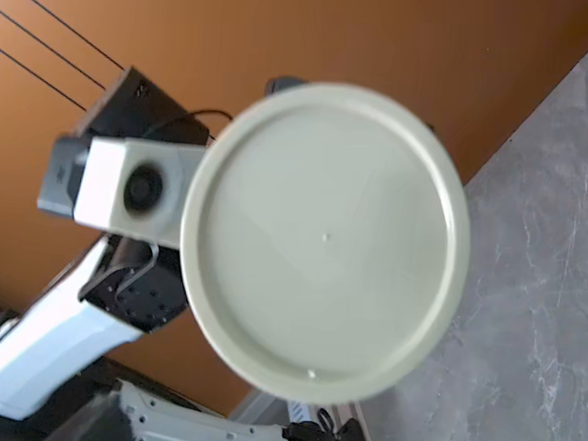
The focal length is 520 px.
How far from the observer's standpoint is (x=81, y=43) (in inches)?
27.02

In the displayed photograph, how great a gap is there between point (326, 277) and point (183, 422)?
50.0 cm

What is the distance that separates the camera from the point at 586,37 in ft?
2.529

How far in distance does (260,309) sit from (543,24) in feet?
2.619

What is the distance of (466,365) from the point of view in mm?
663

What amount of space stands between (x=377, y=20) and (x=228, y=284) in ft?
2.145

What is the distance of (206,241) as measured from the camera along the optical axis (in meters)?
0.146

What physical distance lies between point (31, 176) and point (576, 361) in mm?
715

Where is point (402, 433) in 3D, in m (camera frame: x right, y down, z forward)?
(0.145, 0.249, 0.698)

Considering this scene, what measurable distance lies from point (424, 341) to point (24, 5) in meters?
0.689

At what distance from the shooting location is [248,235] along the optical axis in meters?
0.144

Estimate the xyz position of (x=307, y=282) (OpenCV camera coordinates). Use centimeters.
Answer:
(0.4, 1.4, 14.1)

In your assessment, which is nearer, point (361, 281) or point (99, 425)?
point (99, 425)

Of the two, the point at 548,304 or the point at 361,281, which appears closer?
the point at 361,281

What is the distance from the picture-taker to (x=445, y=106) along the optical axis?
0.796m

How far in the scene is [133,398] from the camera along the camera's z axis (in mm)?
581

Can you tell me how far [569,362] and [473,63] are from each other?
434mm

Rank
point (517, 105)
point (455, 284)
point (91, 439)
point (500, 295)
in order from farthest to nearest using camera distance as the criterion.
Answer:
point (517, 105) → point (500, 295) → point (455, 284) → point (91, 439)

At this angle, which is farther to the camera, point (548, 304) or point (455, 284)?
point (548, 304)

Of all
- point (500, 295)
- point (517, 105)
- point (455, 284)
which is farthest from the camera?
point (517, 105)

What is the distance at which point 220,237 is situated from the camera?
146 mm

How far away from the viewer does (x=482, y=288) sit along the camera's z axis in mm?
697

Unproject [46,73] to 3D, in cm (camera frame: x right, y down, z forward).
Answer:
(-30.8, -17.9, 70.0)
